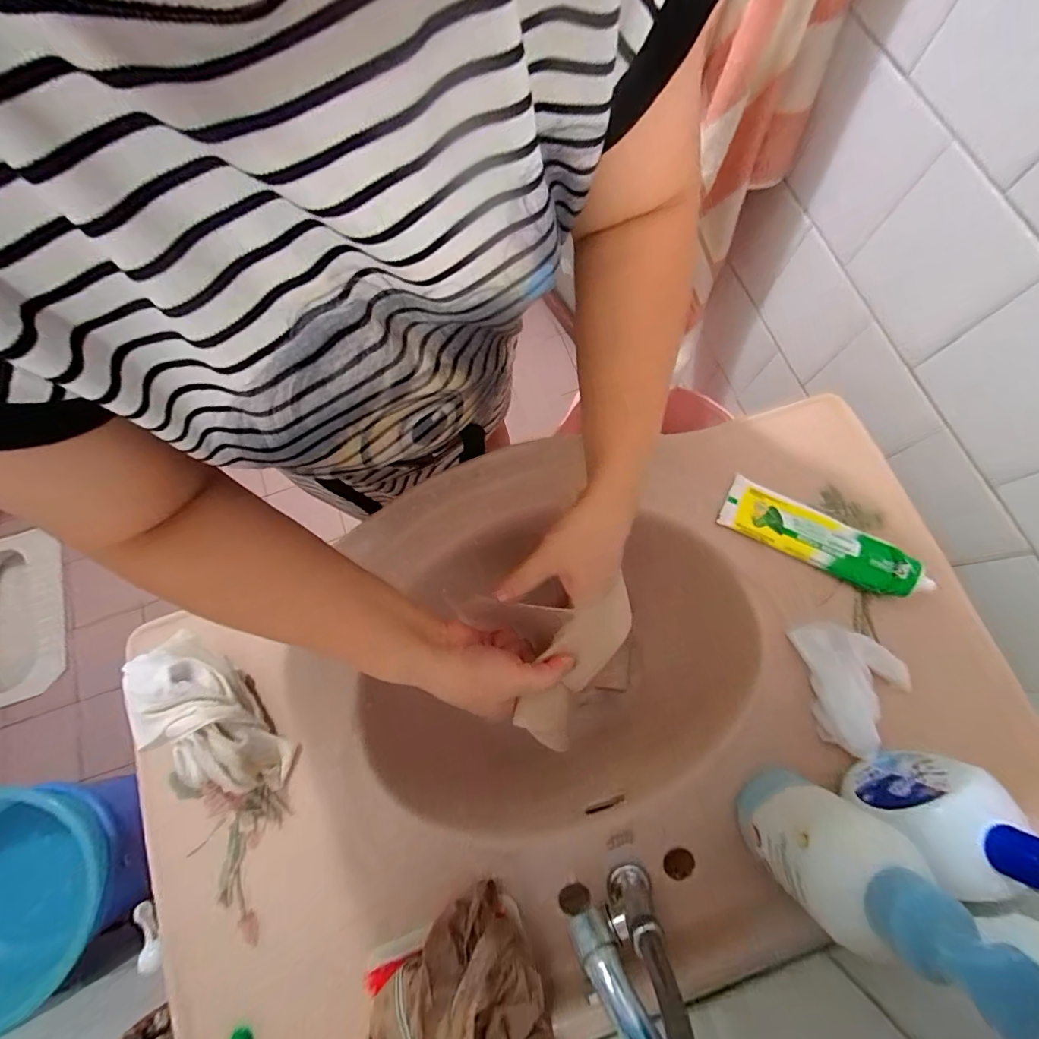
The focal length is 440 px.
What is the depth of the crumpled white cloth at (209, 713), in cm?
38.1
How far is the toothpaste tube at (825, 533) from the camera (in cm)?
44.4
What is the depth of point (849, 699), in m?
0.392
